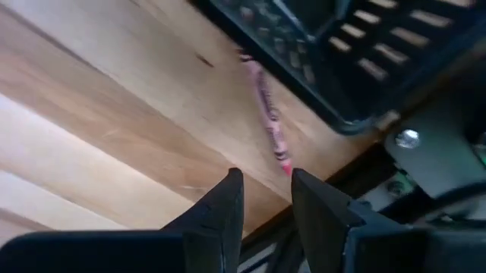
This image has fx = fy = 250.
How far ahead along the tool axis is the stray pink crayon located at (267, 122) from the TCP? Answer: 3.6 centimeters.
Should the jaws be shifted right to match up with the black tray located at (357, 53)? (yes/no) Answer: Yes.
